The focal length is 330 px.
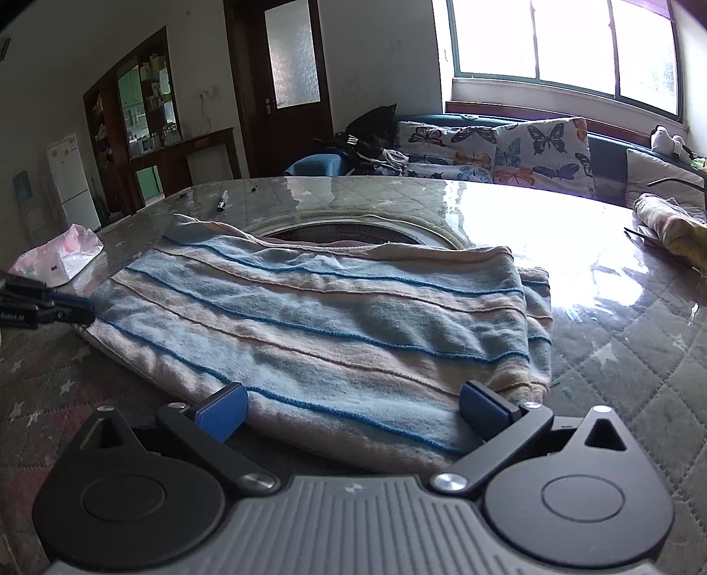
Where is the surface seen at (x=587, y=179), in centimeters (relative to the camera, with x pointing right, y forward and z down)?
(125.8, 134.5, -68.1)

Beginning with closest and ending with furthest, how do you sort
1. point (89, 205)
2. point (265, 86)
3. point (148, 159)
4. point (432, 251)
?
1. point (432, 251)
2. point (148, 159)
3. point (265, 86)
4. point (89, 205)

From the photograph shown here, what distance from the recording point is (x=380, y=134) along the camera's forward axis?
1.758m

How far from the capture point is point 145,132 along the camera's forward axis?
3705 mm

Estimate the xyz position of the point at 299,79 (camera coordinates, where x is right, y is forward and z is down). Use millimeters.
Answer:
(-461, 2311, -1936)

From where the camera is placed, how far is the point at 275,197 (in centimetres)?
52.2

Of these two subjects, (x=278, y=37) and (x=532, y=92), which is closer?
(x=532, y=92)

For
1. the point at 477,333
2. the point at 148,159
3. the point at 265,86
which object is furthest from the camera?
the point at 265,86

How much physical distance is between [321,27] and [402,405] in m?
2.466

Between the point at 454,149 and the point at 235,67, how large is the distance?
6.294 ft

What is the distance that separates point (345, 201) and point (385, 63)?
1878 millimetres

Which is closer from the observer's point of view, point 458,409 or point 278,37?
point 458,409

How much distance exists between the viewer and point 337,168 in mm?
1505

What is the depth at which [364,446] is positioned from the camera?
0.126 meters

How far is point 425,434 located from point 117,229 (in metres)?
0.721

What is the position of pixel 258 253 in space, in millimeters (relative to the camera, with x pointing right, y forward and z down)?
(-94, 314, -52)

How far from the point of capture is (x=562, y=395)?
0.149 metres

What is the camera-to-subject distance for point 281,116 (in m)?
2.375

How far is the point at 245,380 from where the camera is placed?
175 mm

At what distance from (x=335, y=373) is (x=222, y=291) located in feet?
0.467

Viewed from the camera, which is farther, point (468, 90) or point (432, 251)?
point (468, 90)

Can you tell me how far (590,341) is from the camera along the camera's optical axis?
0.179 meters

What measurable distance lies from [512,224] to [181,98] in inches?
130.45
